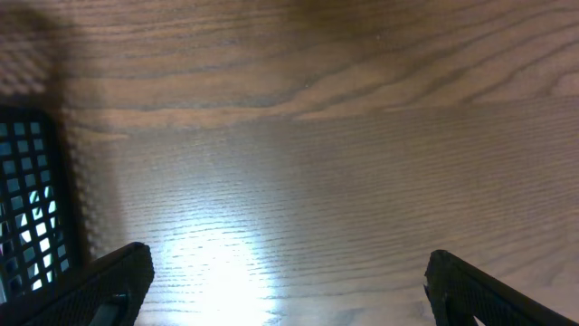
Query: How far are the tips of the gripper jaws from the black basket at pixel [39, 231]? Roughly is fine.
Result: approximately 0.22 metres
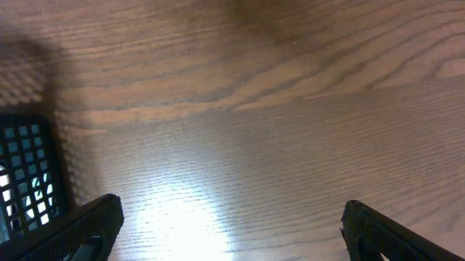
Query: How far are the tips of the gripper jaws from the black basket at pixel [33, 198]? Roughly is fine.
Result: approximately 0.22 metres
